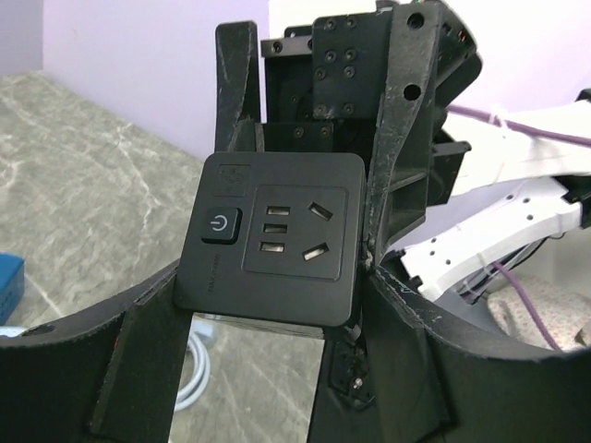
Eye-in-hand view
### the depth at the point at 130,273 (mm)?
460 mm

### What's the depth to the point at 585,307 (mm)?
694 mm

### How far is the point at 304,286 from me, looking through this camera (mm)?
107 mm

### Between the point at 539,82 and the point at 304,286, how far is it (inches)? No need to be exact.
24 in

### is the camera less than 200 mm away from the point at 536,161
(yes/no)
no

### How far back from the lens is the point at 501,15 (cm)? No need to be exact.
51 cm

